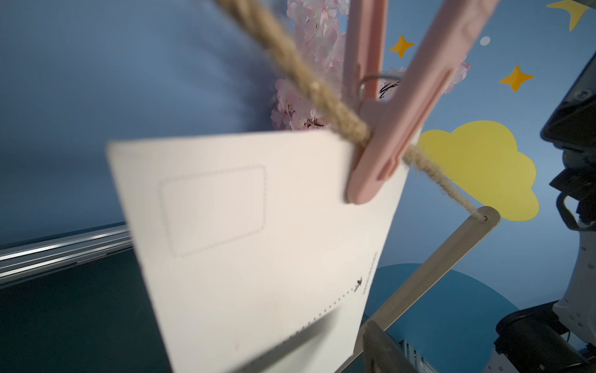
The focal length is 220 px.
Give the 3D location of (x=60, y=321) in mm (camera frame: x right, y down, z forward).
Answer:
(-354, 187, 296)

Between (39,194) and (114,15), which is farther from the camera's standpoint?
(39,194)

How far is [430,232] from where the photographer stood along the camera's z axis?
70.0cm

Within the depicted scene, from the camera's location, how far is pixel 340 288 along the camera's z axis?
3.95 inches

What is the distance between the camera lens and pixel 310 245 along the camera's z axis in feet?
0.249

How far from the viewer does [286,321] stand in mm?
84

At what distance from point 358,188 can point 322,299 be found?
0.052m

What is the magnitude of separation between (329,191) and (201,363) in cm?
6.5

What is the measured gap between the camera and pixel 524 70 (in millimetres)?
587

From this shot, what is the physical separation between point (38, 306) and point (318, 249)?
46.8 cm

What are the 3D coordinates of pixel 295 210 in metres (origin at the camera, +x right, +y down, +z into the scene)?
(-0.001, 0.007, 0.065)

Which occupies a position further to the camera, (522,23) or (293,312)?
(522,23)

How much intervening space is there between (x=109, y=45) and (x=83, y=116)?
0.095 metres

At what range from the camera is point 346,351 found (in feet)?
0.444

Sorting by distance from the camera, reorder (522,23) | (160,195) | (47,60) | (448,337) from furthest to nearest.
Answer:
(448,337) → (522,23) → (47,60) → (160,195)

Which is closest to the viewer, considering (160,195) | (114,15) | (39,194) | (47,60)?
(160,195)

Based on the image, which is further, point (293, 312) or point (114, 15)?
point (114, 15)

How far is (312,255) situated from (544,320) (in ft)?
1.604

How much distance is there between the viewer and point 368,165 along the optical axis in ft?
0.232

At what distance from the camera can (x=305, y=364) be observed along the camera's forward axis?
0.343 ft

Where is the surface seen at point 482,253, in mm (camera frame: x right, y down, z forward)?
(553, 190, 654)

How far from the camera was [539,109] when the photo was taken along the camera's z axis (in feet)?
1.918

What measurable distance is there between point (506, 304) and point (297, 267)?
897mm
